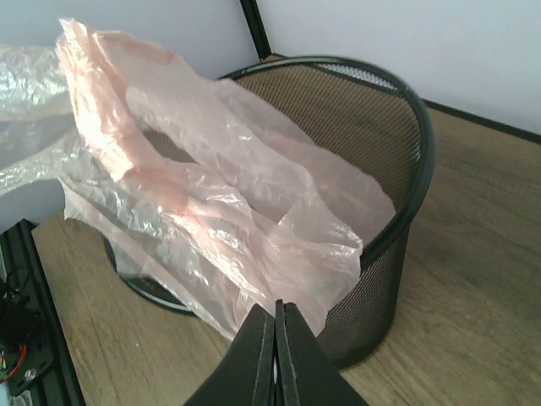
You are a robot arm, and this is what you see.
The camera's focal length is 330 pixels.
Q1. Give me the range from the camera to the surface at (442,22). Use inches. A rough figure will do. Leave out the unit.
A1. 20

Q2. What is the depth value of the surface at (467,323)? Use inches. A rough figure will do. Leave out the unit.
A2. 14

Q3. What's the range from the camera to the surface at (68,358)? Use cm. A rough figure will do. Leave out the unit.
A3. 49

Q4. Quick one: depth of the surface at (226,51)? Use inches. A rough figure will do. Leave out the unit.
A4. 34

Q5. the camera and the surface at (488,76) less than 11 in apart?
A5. no

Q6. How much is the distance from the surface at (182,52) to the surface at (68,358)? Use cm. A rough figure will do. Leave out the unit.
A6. 67

